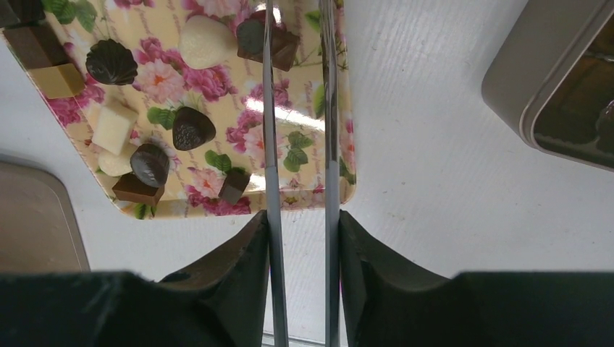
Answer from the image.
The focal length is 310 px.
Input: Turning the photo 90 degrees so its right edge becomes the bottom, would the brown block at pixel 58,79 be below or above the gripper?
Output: above
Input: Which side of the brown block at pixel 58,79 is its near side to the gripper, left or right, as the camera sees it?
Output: right
